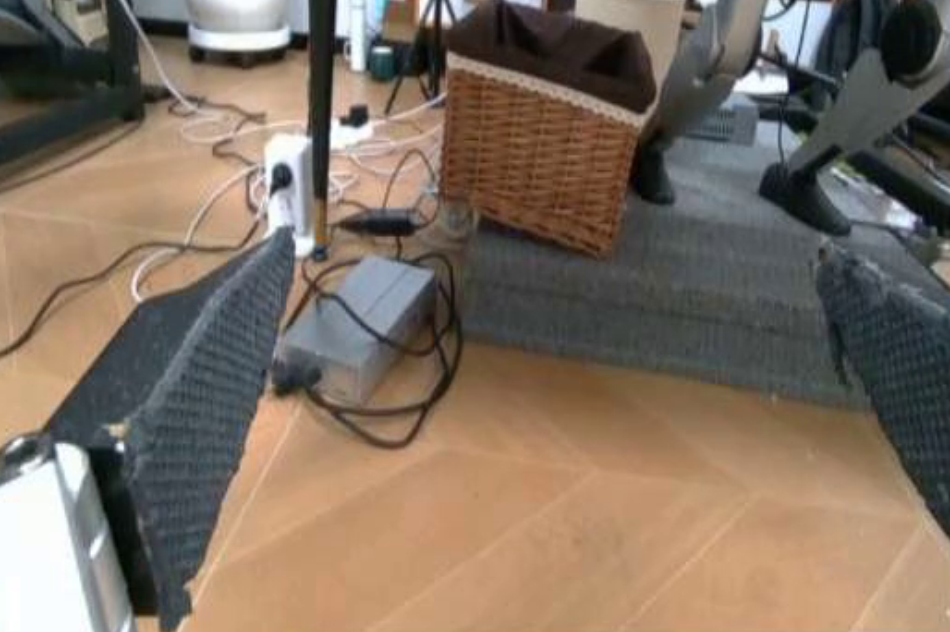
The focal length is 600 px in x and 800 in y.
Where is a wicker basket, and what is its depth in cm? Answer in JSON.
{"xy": [536, 152], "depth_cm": 92.2}
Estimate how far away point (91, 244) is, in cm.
110.5
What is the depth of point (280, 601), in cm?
58.1
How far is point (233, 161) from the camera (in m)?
1.51
